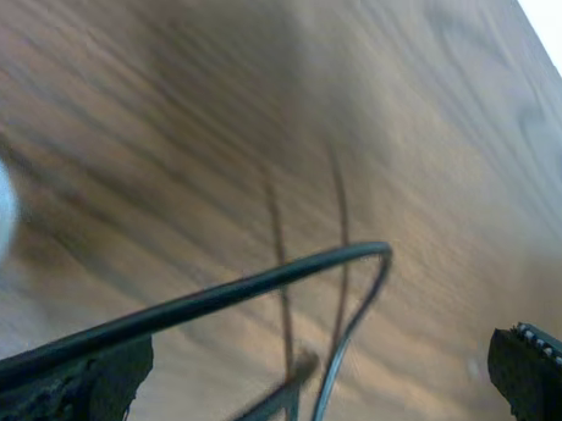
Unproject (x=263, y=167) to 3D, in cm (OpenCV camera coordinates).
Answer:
(-0.8, -2.0, 19.0)

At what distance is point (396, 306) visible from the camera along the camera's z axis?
9.47 inches

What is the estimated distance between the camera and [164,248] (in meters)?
0.17

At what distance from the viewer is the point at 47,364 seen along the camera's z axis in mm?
140

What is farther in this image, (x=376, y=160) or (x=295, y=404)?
(x=376, y=160)

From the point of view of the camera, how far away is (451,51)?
0.27 metres

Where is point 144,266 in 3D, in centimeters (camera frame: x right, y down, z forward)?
(-5.3, 2.2, 16.1)

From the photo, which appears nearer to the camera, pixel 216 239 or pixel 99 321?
pixel 99 321

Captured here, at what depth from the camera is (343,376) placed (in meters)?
0.22

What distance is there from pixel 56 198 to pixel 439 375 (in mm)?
252

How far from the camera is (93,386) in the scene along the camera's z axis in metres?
0.08

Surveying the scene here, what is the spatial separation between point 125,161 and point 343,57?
12.9 centimetres

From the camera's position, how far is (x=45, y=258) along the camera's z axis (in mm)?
144

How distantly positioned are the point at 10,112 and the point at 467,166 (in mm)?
270

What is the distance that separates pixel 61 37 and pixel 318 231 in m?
0.13

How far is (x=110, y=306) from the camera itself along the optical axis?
0.15m
